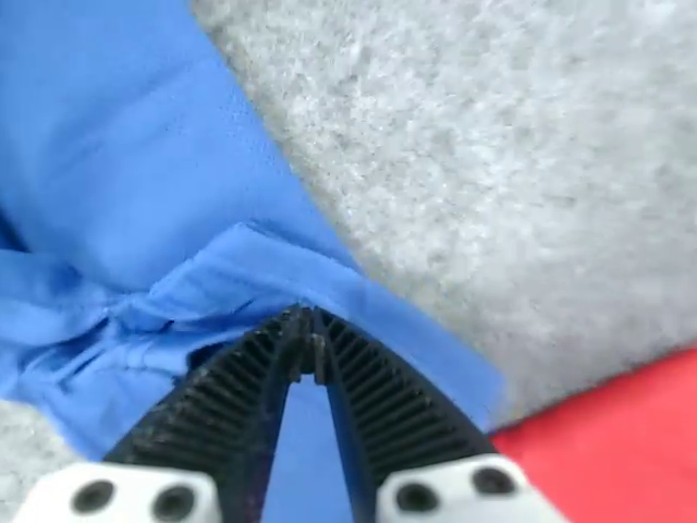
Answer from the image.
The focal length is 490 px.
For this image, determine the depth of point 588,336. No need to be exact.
17 cm
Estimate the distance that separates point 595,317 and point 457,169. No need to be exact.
7 cm
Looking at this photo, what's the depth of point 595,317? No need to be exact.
17 cm
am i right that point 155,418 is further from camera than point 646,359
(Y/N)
N
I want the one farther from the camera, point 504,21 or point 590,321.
point 590,321
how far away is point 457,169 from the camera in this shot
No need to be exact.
15 cm
